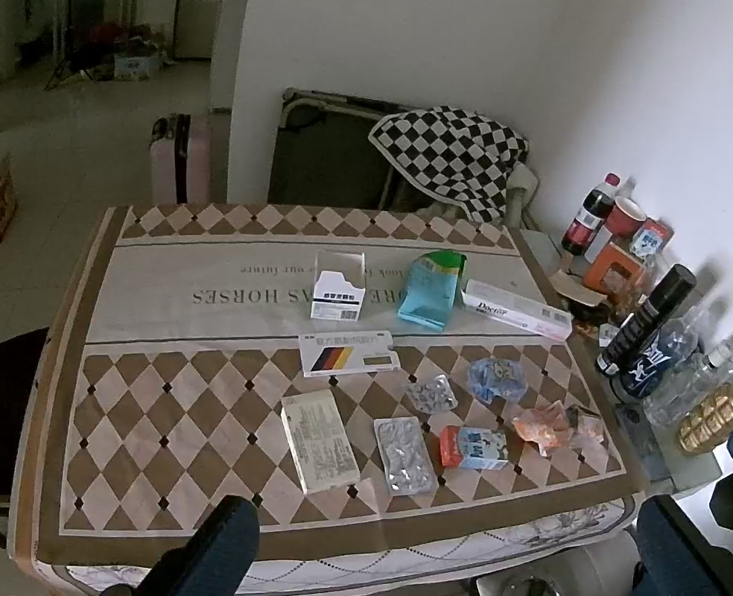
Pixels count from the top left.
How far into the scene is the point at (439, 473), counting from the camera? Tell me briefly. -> Roughly 58 cm from the viewpoint.
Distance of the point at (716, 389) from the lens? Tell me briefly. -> Around 62 cm.
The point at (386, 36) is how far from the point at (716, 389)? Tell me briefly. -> They're about 137 cm apart.
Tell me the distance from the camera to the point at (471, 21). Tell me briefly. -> About 128 cm from the camera.
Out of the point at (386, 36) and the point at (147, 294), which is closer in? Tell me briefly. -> The closer one is the point at (147, 294).
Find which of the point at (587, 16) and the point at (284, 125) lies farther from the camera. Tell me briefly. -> The point at (284, 125), it's more distant.
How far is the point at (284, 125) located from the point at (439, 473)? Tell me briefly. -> Straight line: 127 cm.
